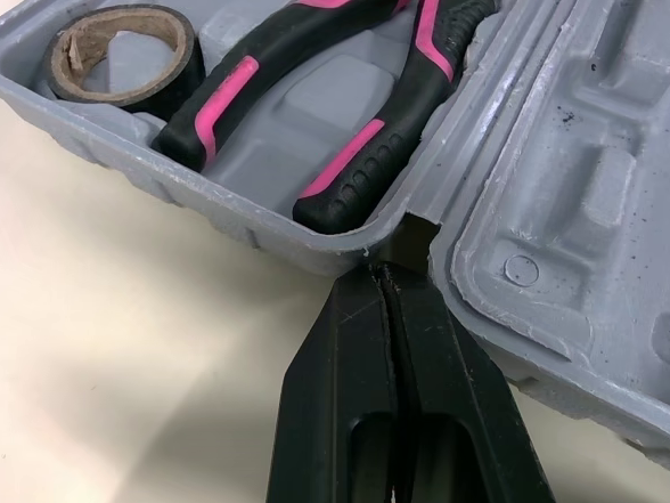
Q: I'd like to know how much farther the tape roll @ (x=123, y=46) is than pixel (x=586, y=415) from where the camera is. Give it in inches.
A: 1.7 inches.
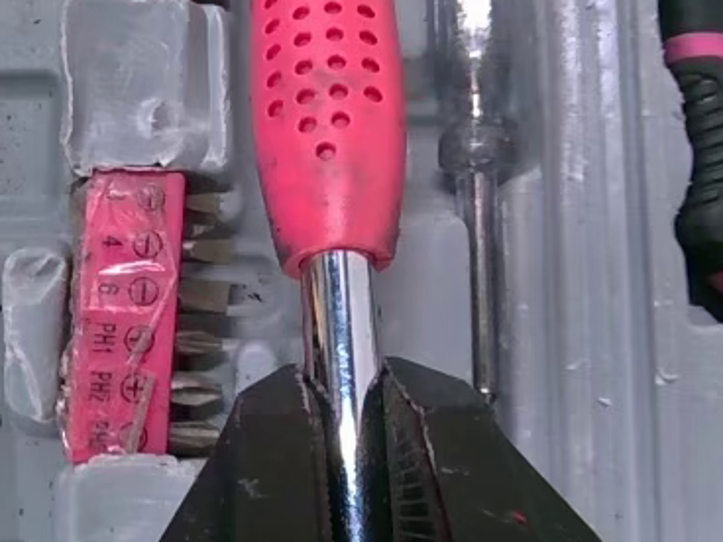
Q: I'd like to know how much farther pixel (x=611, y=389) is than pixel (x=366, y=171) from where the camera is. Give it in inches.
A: 0.9 inches.
